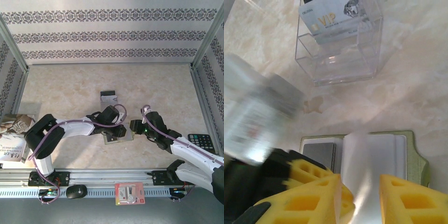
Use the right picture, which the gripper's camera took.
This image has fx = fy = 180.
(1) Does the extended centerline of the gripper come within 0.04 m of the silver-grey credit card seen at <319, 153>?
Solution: no
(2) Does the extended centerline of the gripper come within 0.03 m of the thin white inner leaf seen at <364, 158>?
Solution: no
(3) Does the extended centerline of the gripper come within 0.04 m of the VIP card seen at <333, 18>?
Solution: no
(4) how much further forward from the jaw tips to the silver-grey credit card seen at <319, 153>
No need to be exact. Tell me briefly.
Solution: About 0.12 m, forward only.
